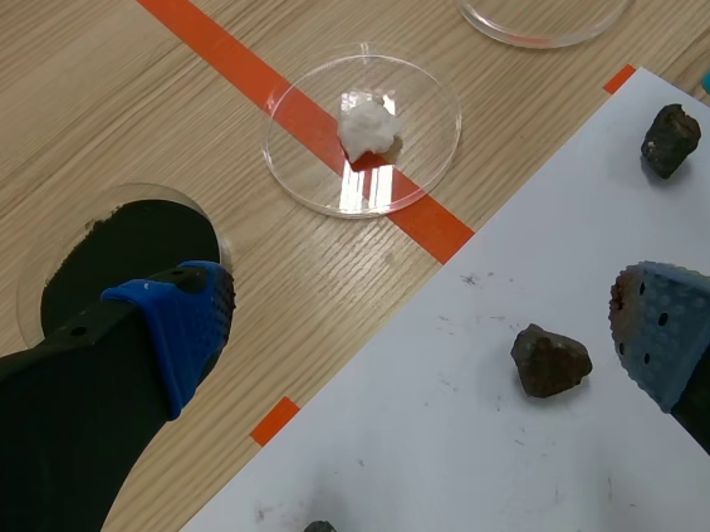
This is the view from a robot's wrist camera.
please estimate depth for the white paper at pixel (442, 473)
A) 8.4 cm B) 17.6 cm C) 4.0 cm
B
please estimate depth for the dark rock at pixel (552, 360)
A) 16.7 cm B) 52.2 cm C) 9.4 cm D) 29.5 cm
A
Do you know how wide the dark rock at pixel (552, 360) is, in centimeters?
2.4 cm
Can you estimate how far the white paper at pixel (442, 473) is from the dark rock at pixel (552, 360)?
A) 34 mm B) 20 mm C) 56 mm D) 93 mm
C
